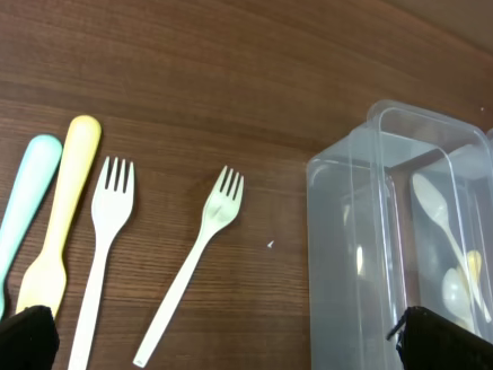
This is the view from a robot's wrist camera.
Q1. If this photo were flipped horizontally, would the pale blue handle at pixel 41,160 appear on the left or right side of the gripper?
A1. right

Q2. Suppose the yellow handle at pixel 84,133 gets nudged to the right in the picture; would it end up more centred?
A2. yes

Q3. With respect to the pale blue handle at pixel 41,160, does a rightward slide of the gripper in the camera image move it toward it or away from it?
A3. away from it

